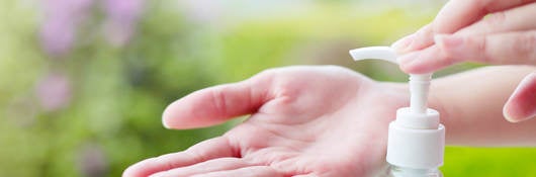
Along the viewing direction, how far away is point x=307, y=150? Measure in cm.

66.7 cm.

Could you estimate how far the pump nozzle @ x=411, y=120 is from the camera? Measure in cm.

58.7 cm.

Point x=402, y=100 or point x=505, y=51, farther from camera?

Point x=402, y=100.

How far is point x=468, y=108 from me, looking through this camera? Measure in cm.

71.8 cm.

